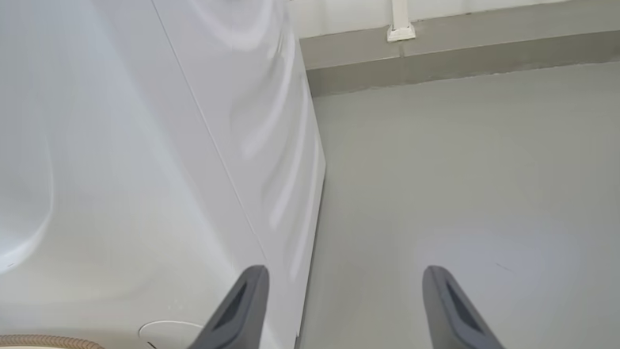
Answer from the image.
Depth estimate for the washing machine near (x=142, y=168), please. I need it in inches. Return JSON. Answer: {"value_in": 10.2}
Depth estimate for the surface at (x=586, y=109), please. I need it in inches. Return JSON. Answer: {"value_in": 29.0}
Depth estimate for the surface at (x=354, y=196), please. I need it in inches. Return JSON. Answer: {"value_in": 26.6}
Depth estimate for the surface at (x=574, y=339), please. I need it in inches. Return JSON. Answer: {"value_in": 15.3}
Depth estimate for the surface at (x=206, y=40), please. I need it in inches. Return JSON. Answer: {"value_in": 11.9}
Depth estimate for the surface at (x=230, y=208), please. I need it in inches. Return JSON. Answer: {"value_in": 12.5}
